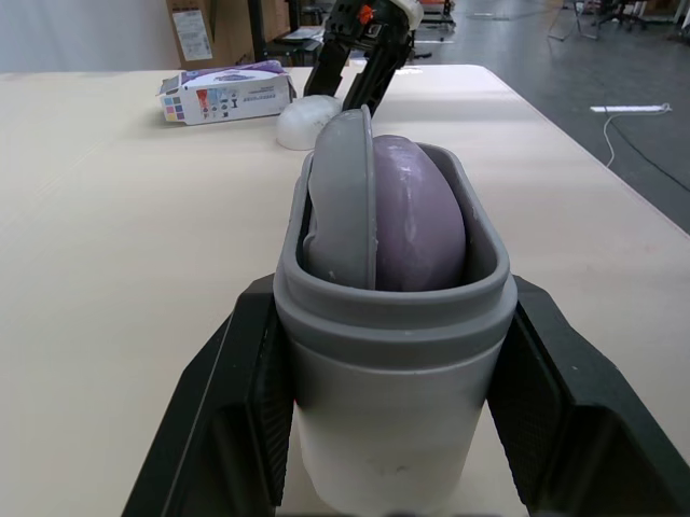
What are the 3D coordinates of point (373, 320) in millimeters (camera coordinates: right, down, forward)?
(4, 9, 62)

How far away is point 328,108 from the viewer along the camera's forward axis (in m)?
0.34

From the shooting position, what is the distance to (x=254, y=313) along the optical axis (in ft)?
0.23

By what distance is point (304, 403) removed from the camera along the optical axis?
79 mm

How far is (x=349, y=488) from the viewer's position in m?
0.09

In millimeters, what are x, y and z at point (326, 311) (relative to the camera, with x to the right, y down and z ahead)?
(-3, 8, 64)

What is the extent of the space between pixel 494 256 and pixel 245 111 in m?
0.37

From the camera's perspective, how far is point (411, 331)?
0.205 ft

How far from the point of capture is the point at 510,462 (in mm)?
76

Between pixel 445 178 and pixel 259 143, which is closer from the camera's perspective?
pixel 445 178

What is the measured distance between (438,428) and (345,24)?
12.63 inches

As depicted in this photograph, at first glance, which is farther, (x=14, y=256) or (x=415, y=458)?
(x=14, y=256)

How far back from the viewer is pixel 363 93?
347 mm

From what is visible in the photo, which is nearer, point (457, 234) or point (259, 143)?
point (457, 234)

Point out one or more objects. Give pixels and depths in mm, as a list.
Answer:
- pack [220,92]: 378 mm
- purple soap [414,209]: 71 mm
- lid [307,117]: 332 mm

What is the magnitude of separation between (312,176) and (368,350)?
32 mm

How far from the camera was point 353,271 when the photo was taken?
0.07 meters
